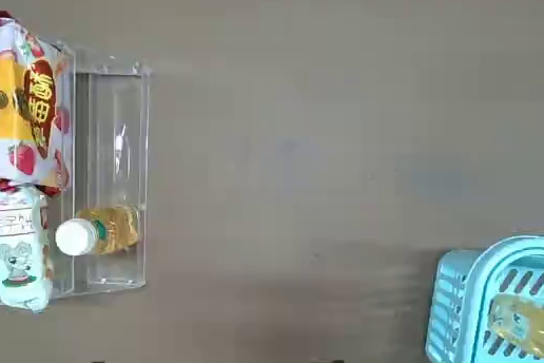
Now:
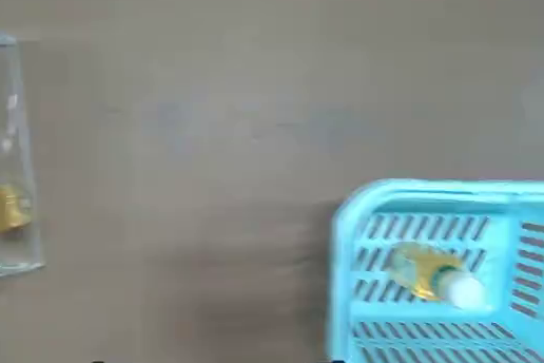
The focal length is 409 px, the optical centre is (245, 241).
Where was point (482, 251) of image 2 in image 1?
out of view
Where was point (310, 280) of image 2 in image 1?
[407, 324]
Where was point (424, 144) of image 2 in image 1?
[535, 200]
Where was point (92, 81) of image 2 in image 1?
[217, 115]
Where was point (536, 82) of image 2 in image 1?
out of view
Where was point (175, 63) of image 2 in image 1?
[298, 105]
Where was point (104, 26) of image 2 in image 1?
[236, 66]
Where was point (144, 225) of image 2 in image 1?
[250, 255]
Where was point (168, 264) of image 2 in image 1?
[268, 295]
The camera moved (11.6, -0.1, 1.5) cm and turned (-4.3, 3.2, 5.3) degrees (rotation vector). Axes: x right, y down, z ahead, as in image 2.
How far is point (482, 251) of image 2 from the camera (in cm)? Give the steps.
Same point in image 1: out of view, so can't triangulate
Depth by eye ≈ 59.1 cm
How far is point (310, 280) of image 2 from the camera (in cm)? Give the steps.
Same point in image 1: (407, 324)
Lens distortion: small
Without the rotation = (407, 324) rotated by (4.3, -3.2, -5.3) degrees = (385, 277)
Parallax in x = 385 - 310 = 75 px
Pixels from centre = 385 - 245 = 140 px
Depth = (focal length * move right - pixels from centre * move ahead) / parallax = (409 * 11.6 - 140 * 1.5) / 75 = (4744.4 - 210) / 75 = 4534.4 / 75 = 60.5 cm
